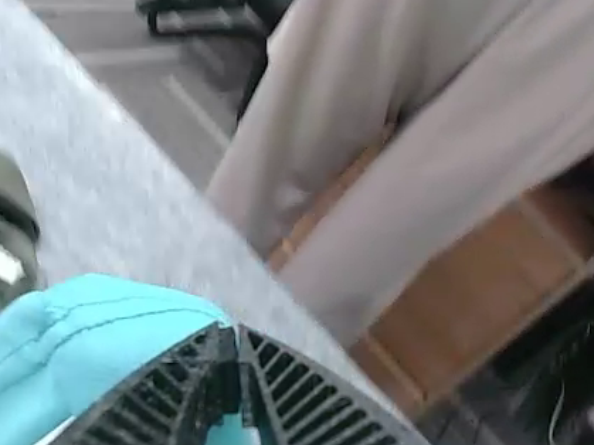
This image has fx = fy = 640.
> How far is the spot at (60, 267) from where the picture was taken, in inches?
About 13.3 in.
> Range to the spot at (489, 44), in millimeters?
548 mm, roughly.
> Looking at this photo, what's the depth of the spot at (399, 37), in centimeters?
Its depth is about 57.0 cm.
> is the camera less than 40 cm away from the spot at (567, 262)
nope
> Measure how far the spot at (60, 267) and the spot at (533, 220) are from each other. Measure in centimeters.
Around 58.0 cm, point to point.
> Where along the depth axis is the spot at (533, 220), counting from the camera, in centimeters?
That's 75.7 cm.
